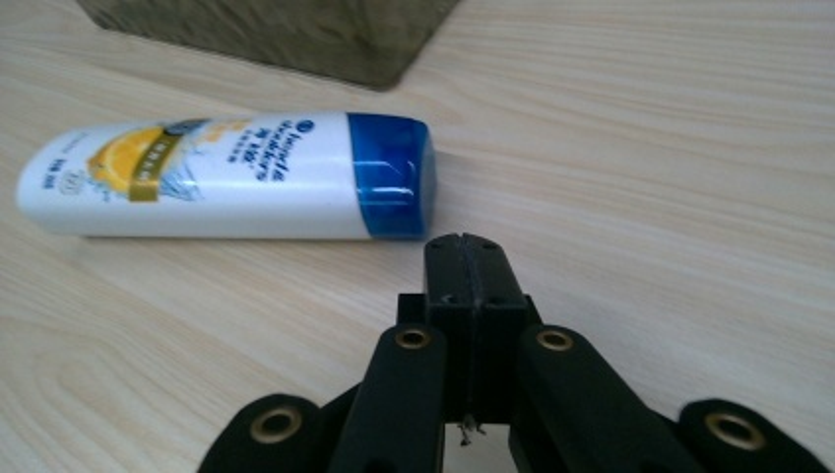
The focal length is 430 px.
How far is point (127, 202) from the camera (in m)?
0.162
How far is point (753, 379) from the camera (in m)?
0.122
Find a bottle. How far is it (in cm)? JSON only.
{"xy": [211, 176], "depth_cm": 15.6}
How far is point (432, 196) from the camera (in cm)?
16.9
